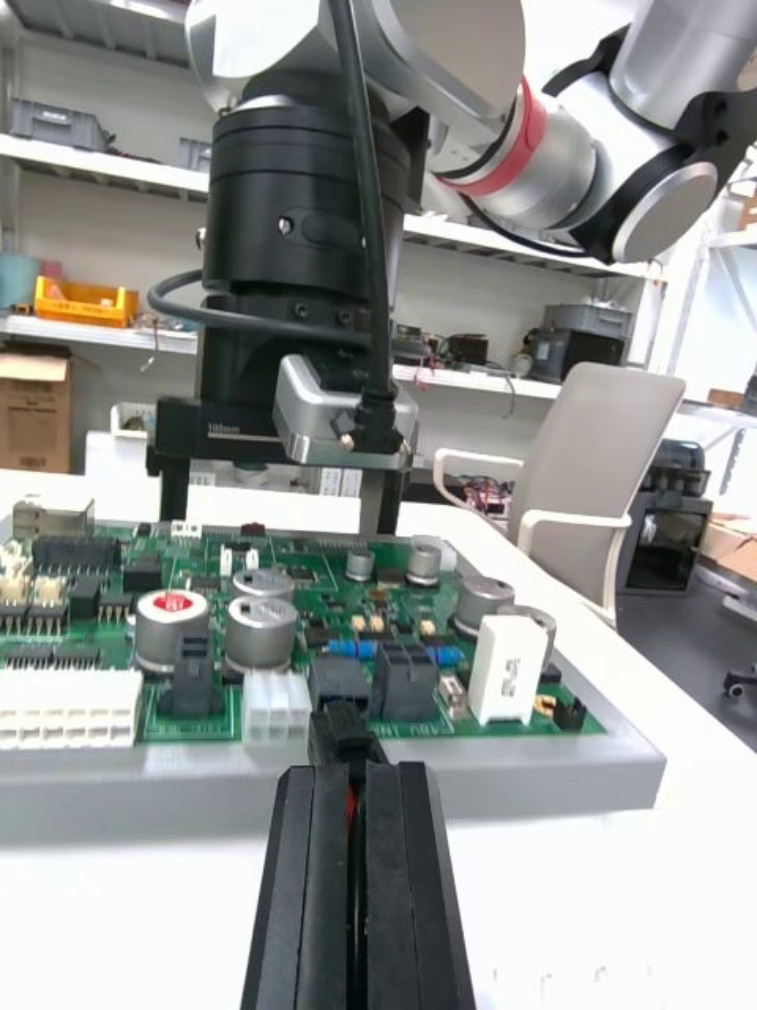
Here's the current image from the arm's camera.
Q: check: width of the white relay block at 508,660 < 0.29 inches? True or false?
A: false
